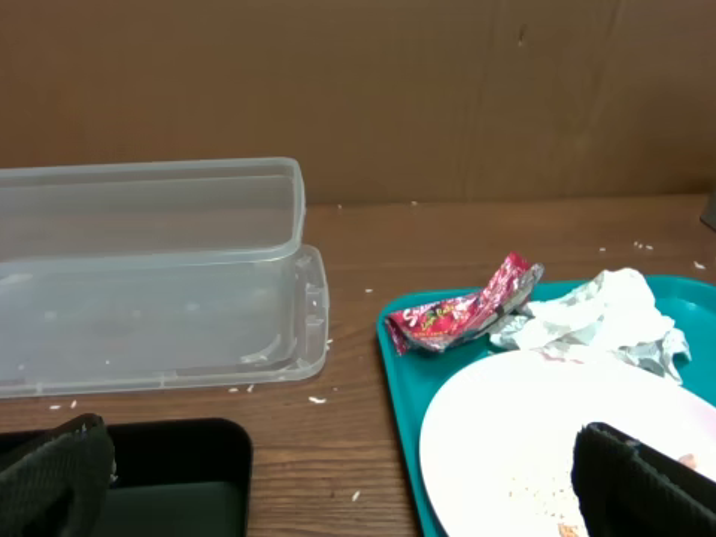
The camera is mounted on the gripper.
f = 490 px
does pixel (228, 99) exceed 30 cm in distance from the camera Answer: Yes.
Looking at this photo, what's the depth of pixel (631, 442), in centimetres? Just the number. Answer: 8.2
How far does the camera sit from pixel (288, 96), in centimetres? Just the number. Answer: 54.7
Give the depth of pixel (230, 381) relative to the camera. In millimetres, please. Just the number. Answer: 340
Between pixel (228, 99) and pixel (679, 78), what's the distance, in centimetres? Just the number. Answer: 52.4
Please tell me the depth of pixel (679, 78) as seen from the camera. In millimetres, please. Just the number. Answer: 573
